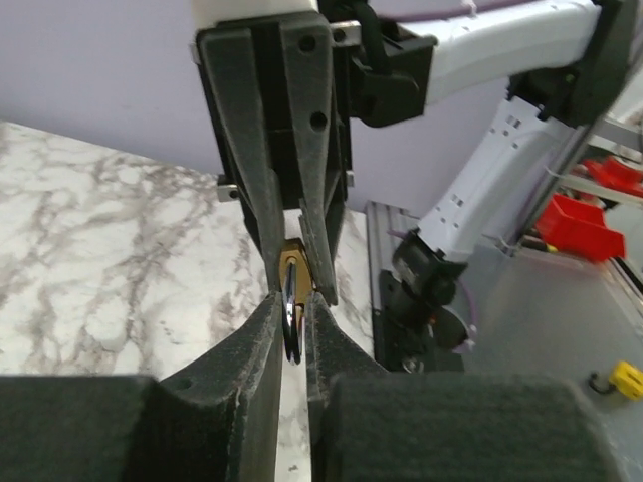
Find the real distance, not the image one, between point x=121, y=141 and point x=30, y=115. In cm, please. Roughly 17.1 cm in a straight line.
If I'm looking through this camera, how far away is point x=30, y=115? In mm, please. That's 808 mm.
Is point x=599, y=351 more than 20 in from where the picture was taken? Yes.
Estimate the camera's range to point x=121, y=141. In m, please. Somewhere near 0.829 m.
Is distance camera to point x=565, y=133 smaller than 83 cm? Yes.
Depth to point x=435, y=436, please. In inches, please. 1.2 in or so.
